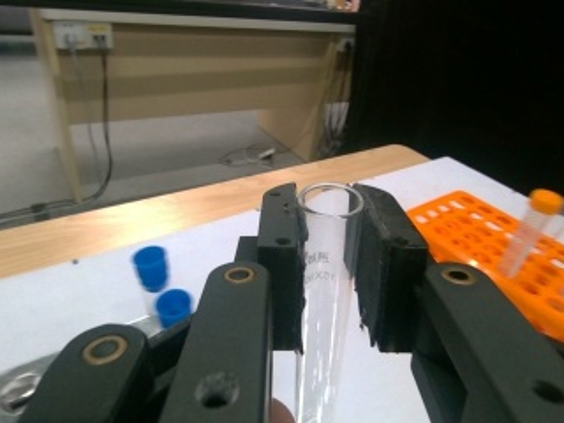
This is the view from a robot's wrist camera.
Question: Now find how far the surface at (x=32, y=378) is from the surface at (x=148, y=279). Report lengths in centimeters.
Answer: 7.3 cm.

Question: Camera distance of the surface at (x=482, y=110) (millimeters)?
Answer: 1223 mm.

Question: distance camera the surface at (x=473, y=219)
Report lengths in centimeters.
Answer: 41.1 cm.

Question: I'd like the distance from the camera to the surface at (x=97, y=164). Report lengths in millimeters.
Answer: 1626 mm.

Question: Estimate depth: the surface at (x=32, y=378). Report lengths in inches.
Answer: 7.2 in.

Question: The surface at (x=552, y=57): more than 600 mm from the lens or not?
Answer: Yes.

